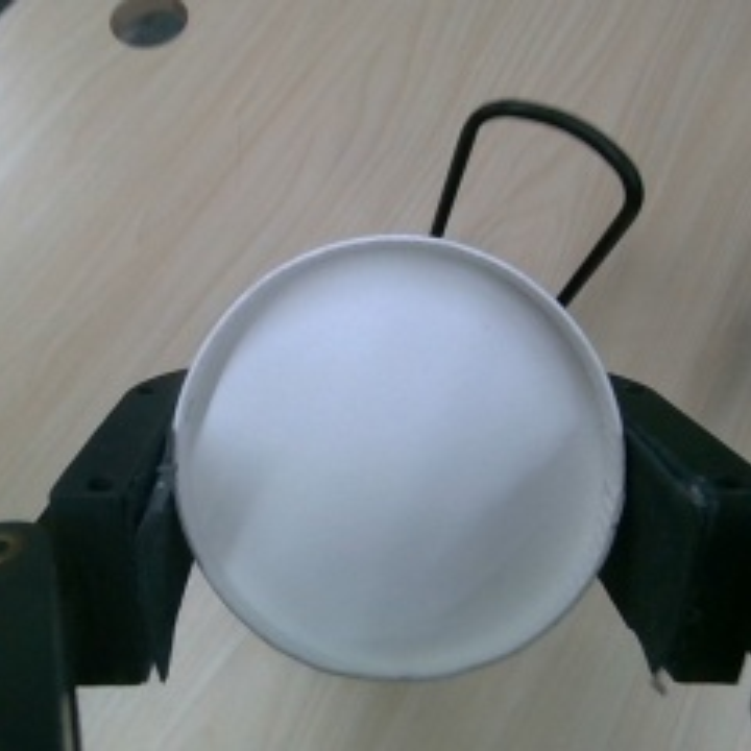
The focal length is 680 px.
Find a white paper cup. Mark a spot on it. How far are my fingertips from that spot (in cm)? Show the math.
Where the fingertips would meet: at (377, 420), depth ≈ 11.4 cm
White paper cup: at (398, 430), depth ≈ 8.5 cm
Forward = object depth - fingertip depth = 8.5 - 11.4 = -2.9 cm
Right of the fingertips ≈ 0.0 cm
Down from the fingertips ≈ -0.1 cm
Total distance = sqrt(forward^2 + right^2 + down^2) = sqrt((-2.9)^2 + 0.0^2 + (-0.1)^2) = 2.9 cm
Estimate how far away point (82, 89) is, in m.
0.41
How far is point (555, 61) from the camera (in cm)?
41.1
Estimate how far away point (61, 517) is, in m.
0.07
